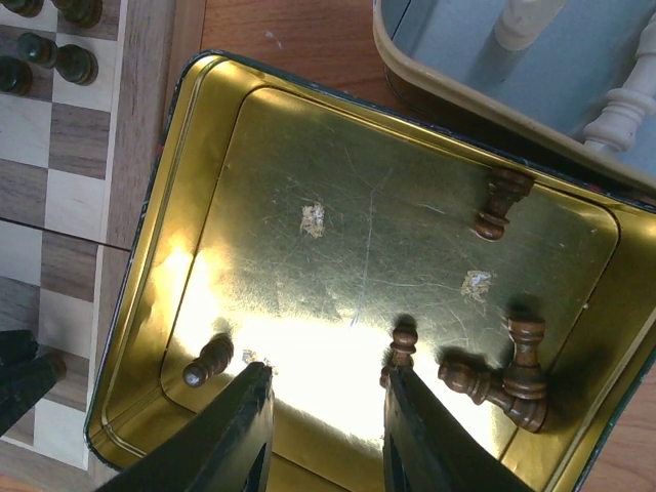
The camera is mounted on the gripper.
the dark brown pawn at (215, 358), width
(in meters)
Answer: It's about 0.013m across.
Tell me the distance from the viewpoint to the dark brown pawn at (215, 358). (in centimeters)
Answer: Roughly 19.1cm.
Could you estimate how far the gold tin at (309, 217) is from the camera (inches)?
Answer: Estimated at 7.2in.
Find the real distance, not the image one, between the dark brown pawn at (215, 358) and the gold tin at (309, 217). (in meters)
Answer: I'd say 0.080m.
